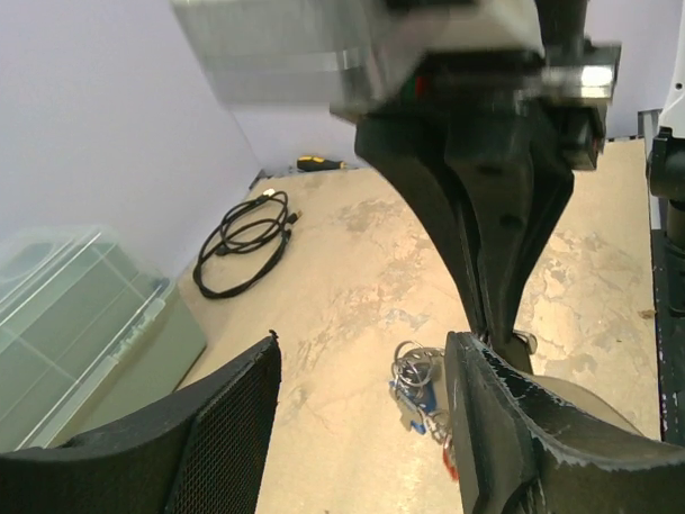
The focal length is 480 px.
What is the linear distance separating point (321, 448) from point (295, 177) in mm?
596

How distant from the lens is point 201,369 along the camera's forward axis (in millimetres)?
644

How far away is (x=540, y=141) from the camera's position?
0.424 ft

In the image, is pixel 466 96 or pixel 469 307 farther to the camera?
pixel 469 307

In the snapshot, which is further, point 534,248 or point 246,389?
point 534,248

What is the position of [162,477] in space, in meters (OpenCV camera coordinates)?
(-0.026, 0.032, 0.072)

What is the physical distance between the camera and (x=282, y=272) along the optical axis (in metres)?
0.740

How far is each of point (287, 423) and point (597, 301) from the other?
0.353 m

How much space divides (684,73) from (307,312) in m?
0.485

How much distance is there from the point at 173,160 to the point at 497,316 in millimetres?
800

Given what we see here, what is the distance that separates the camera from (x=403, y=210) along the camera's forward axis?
73.8cm

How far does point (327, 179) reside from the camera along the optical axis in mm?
909

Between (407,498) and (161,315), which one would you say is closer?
(407,498)

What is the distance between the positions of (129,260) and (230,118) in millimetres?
506

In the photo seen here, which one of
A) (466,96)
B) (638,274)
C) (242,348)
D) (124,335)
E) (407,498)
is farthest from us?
(242,348)

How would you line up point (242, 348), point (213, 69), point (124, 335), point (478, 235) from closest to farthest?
1. point (213, 69)
2. point (478, 235)
3. point (124, 335)
4. point (242, 348)

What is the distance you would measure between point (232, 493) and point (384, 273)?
0.550 m

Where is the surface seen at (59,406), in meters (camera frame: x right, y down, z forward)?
(-0.278, 0.148, 0.505)

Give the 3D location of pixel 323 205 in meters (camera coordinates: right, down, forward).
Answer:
(-0.030, -0.089, 0.843)

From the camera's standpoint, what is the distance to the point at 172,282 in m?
0.616

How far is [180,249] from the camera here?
34.86 inches

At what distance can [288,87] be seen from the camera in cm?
8.8

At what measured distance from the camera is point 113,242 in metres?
0.563
